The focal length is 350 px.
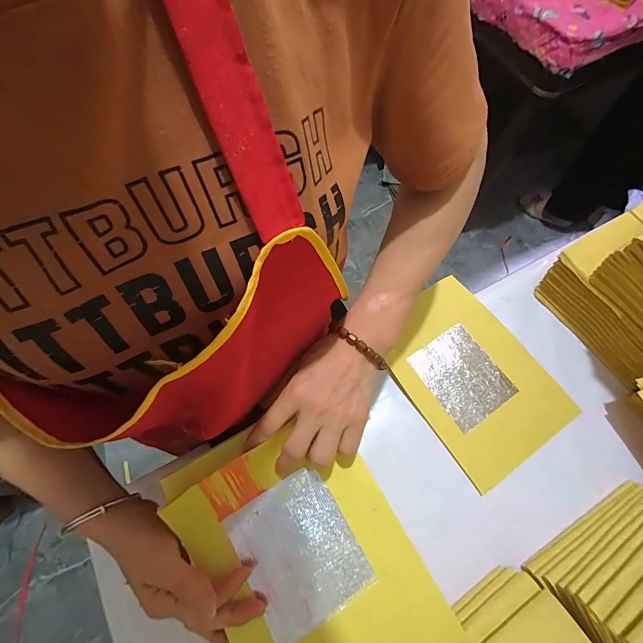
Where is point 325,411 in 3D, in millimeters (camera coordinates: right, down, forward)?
(3, 72, 281)

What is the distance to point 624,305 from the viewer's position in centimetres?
39.3

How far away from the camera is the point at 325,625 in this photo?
0.279 meters

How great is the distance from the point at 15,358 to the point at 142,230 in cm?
8.2

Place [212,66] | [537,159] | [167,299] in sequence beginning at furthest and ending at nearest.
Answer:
[537,159]
[167,299]
[212,66]

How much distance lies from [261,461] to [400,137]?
0.882 feet

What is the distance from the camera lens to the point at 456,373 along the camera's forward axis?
0.437 meters

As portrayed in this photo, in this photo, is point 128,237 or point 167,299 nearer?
point 128,237

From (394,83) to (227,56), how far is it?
0.115 m

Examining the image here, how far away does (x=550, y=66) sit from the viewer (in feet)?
3.006

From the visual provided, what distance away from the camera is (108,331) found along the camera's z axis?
0.555ft

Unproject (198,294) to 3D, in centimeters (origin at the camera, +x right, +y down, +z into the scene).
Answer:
(-6.2, -1.4, 17.9)

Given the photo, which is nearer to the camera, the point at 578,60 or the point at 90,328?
the point at 90,328

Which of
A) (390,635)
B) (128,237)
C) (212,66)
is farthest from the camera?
(390,635)

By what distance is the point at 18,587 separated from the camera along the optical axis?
108.3 cm

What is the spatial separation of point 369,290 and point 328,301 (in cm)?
4.4

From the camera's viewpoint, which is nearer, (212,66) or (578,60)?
(212,66)

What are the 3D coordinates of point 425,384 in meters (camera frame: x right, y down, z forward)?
(0.126, 0.077, 0.429)

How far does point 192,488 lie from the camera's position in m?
0.270

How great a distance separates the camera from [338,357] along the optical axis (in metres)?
0.294

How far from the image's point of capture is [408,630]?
28.2cm

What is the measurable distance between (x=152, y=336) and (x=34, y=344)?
1.87 inches

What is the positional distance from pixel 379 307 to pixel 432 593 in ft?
0.776
